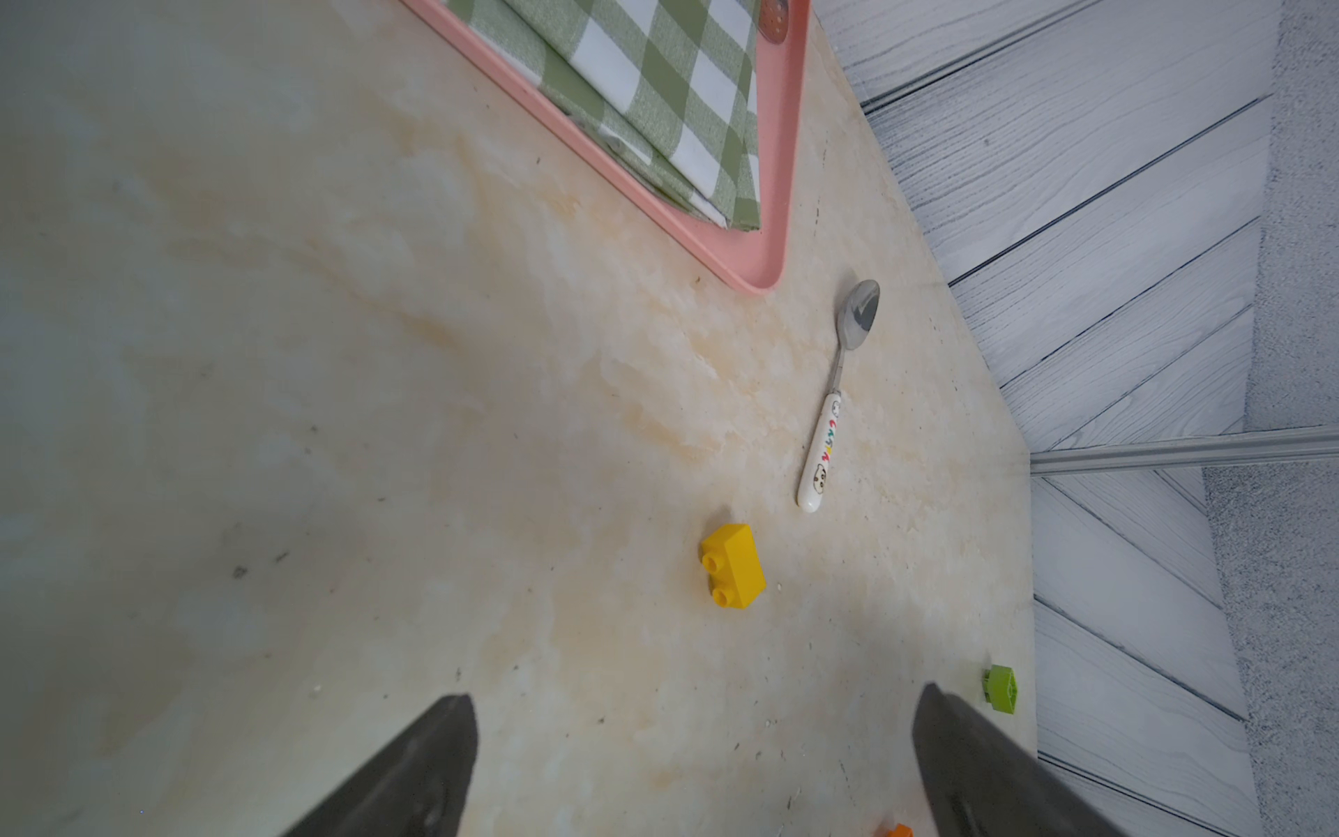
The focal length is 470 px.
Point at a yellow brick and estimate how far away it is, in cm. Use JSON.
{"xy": [732, 566], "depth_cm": 21.3}
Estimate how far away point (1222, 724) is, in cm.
58.4
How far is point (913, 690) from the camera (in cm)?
37.3
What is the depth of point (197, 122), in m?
0.111
